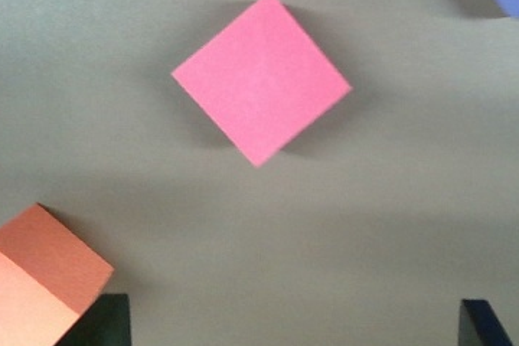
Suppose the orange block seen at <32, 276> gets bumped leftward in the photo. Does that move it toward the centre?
no
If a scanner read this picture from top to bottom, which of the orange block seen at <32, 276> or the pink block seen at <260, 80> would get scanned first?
the pink block
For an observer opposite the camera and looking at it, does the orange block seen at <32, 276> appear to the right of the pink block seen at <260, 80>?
yes
